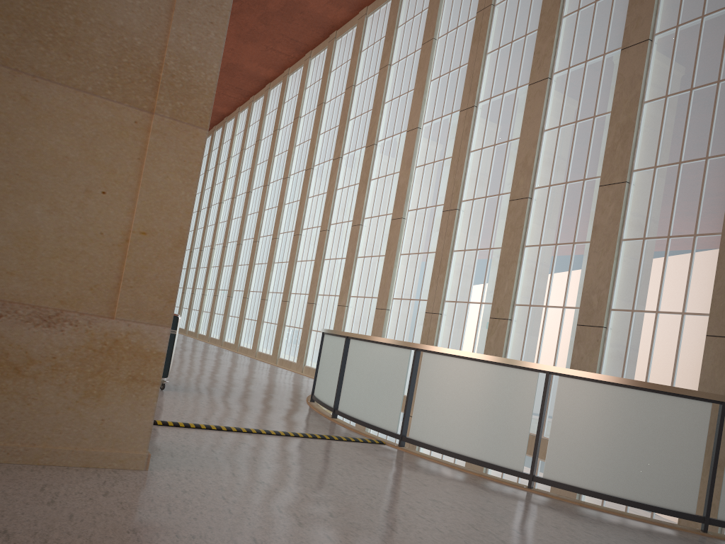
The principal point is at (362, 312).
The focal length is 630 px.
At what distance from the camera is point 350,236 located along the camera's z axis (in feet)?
88.9

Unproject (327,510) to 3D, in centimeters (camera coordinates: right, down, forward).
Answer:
(-34, 189, 602)

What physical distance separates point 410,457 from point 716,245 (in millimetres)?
8058

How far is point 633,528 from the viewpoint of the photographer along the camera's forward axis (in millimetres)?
7559

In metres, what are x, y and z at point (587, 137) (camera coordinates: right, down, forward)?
(5.88, -4.59, 16.40)

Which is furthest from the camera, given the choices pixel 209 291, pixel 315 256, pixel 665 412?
pixel 209 291

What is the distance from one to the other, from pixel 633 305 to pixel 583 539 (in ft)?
29.2

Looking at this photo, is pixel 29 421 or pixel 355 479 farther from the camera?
pixel 355 479

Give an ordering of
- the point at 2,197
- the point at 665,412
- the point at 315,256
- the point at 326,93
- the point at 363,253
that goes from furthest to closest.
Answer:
the point at 326,93 → the point at 315,256 → the point at 363,253 → the point at 665,412 → the point at 2,197

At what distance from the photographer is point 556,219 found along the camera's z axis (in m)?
16.8

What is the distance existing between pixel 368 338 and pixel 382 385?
1020mm

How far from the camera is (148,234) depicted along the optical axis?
6.23m

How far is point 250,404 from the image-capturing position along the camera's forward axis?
12686mm

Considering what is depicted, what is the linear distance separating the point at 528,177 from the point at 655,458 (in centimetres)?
1133

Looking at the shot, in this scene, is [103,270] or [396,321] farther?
[396,321]

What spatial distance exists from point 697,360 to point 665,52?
7.36 meters

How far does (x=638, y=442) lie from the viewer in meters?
8.25

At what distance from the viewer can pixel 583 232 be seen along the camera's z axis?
1596 centimetres

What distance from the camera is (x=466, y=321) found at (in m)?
19.4

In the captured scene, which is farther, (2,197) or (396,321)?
(396,321)

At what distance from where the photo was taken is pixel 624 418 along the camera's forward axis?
27.4ft

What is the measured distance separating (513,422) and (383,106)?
20551mm

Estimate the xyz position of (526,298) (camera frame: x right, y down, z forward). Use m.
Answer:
(4.53, -0.40, 17.32)
